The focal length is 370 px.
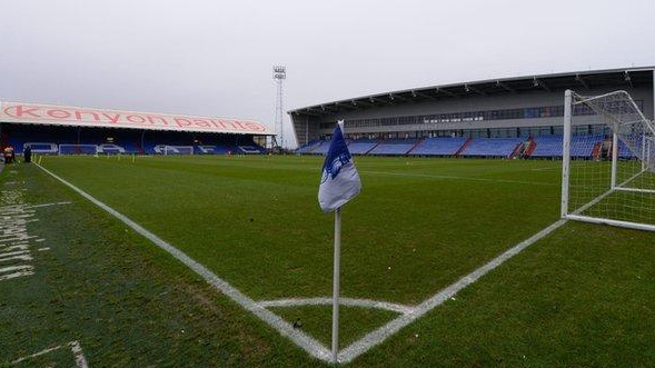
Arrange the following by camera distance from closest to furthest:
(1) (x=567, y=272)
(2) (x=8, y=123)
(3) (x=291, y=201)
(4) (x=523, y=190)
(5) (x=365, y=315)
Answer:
(5) (x=365, y=315) → (1) (x=567, y=272) → (3) (x=291, y=201) → (4) (x=523, y=190) → (2) (x=8, y=123)

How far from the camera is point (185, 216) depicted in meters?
8.21

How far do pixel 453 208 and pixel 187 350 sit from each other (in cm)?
767

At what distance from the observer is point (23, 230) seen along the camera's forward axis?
22.8 ft

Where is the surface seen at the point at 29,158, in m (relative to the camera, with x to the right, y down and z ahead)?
(-27.10, -2.32, 34.20)

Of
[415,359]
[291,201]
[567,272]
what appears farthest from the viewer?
[291,201]

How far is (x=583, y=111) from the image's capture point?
51.1 meters

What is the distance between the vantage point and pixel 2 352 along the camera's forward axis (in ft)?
9.62

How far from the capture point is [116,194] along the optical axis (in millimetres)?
12063

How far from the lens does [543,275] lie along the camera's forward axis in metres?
4.54

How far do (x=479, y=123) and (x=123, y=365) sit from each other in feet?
222

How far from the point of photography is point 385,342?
9.81 ft

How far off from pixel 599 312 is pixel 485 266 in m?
1.45

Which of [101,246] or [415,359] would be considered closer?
[415,359]

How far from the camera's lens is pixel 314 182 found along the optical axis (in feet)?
53.1

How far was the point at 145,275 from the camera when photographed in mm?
4618

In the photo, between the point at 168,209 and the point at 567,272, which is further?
the point at 168,209

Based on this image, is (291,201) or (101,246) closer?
(101,246)

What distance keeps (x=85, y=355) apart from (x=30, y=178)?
19.7m

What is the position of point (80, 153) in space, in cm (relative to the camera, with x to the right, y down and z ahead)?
(-4394, -533, 6682)

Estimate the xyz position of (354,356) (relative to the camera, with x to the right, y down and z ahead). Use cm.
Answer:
(20, 130, 279)

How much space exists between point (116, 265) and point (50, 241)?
6.93 ft

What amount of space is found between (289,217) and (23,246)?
14.9ft
